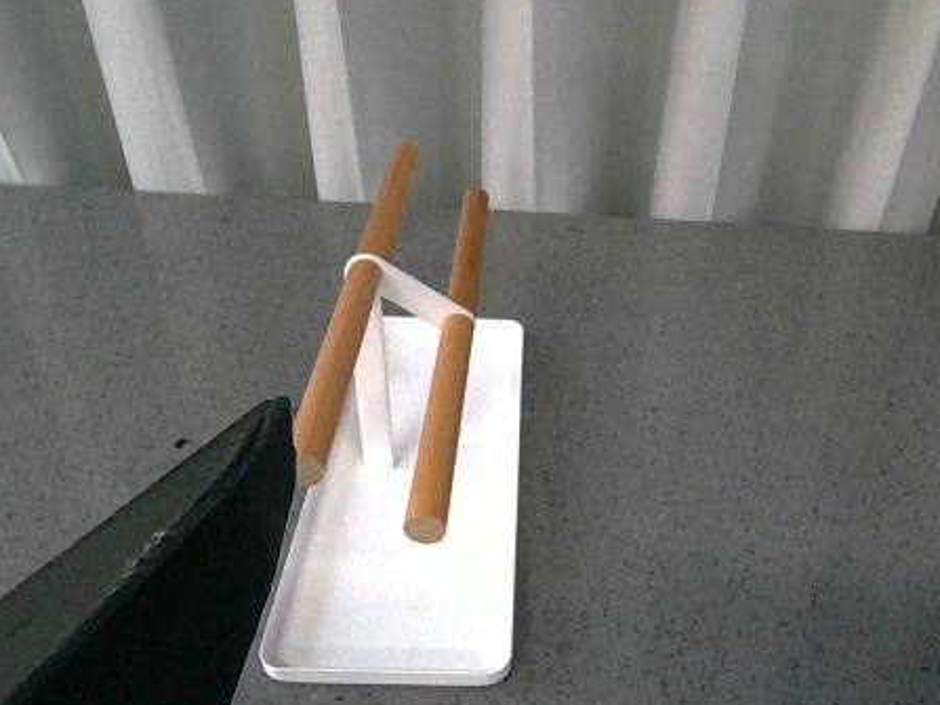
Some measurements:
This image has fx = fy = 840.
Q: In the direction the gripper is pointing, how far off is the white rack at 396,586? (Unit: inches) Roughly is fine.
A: 7 in
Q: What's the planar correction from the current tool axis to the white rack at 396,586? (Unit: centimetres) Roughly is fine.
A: 8 cm left, 26 cm down
